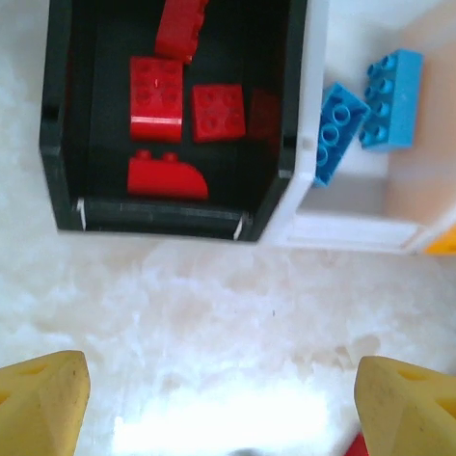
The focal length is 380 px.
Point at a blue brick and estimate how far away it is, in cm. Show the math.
Location: (394, 77)
Edge pixels: (385, 152), (397, 50)
Size in pixels = √((397 - 385)² + (152 - 50)²) = 103 px
Actual size ≈ 6.7 cm
Distance = focal length · actual size / size in pixels = 380 · 6.7 / 103 = 24.7 cm
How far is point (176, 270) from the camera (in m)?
0.262
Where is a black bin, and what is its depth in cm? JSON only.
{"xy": [251, 39], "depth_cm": 24.6}
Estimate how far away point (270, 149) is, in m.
0.202
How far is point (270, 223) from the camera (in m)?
0.223
